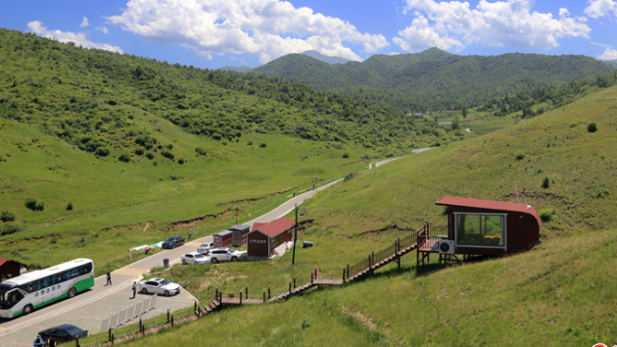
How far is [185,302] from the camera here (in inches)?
1312

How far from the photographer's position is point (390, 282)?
974 inches

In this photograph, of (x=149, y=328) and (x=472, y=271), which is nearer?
(x=472, y=271)

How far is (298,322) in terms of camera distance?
22.2 metres

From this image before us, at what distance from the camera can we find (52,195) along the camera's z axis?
7700cm

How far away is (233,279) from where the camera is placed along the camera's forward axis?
3758 centimetres

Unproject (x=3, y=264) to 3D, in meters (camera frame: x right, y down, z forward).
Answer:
(-28.48, 8.46, 38.10)

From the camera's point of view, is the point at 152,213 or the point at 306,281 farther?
the point at 152,213

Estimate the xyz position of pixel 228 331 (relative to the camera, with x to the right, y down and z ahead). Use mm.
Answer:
(-4494, 8935, 22778)

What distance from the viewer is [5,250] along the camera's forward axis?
57451 millimetres

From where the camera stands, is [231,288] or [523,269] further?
[231,288]

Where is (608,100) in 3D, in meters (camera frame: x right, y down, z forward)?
(42.96, -10.43, 55.91)

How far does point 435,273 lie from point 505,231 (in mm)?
5128

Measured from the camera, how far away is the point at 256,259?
1806 inches

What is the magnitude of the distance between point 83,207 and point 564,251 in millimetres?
79341

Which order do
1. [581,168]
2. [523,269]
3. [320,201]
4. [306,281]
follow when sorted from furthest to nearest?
[320,201]
[581,168]
[306,281]
[523,269]

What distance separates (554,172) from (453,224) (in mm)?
21900

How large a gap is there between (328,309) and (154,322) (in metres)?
12.8

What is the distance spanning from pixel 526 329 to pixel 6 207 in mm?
81742

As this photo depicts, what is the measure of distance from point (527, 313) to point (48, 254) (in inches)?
2288

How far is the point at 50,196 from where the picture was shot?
251 feet

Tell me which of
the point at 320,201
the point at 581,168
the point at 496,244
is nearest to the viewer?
the point at 496,244

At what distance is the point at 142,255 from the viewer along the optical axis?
52.2 metres
